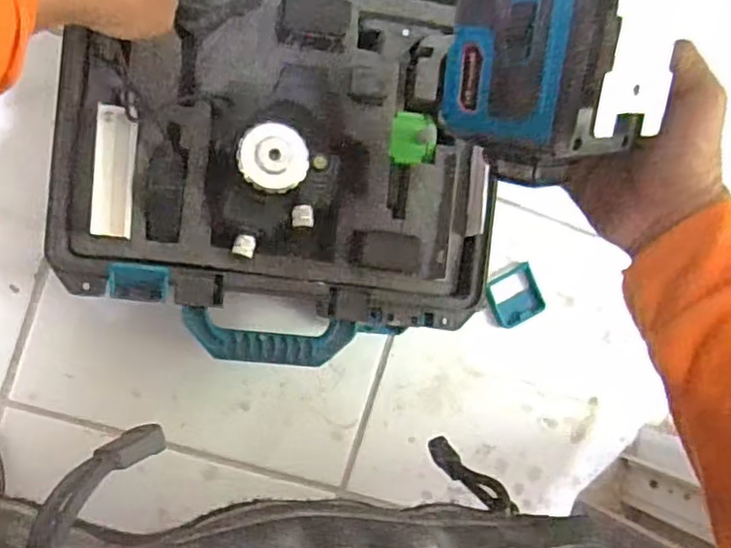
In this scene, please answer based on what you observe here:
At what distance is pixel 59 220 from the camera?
0.44 m

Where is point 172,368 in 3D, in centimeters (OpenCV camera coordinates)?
(-16.5, 8.1, 53.3)

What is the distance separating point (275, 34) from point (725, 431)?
389 mm

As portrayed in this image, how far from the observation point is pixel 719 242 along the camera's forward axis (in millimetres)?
376

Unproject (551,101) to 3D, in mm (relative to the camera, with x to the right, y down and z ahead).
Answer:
(98, -92, 373)

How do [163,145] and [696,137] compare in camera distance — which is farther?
[163,145]

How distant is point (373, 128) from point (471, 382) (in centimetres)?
25.1

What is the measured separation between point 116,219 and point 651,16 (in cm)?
33.5

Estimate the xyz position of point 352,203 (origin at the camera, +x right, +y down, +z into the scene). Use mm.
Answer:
(-12, -54, 512)

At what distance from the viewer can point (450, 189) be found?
1.755 feet

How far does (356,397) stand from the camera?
587 millimetres

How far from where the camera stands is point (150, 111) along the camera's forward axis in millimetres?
465

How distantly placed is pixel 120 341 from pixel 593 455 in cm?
46.7

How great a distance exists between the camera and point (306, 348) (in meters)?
0.50

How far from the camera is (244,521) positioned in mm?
189

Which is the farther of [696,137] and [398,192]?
[398,192]

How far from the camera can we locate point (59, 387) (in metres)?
0.51

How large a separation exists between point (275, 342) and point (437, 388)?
187 millimetres

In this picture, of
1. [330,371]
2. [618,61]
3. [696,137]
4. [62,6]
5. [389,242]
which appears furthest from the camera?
[330,371]

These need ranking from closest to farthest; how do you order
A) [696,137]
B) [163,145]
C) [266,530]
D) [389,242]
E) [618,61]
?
[266,530]
[618,61]
[696,137]
[163,145]
[389,242]

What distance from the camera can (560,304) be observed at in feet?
2.15

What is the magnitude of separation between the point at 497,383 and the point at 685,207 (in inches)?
10.92
